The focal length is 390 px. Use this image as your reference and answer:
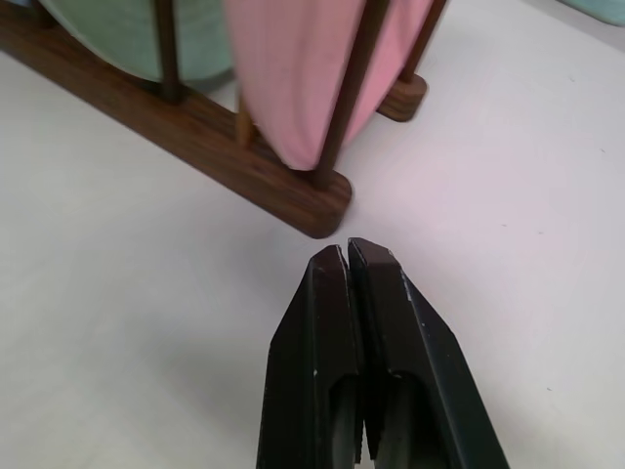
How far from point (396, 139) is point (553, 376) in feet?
0.447

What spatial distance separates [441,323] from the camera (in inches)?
2.62

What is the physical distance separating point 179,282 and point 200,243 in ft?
0.068

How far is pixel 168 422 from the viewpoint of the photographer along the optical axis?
120 millimetres

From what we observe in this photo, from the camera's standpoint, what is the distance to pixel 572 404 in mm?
145

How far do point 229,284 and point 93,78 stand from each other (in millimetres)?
116

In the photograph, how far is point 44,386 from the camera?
120 millimetres

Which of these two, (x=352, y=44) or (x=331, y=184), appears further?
(x=331, y=184)

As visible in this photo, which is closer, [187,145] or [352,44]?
[352,44]

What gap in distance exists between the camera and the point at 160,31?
5.91 inches

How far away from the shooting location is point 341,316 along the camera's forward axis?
0.066 m

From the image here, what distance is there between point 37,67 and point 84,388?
0.160 meters

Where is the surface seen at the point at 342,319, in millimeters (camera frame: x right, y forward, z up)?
(6, 65, -14)

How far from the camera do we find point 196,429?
0.120 meters

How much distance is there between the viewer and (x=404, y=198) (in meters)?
0.191

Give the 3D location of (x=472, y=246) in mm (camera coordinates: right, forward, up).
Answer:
(77, 180, -6)
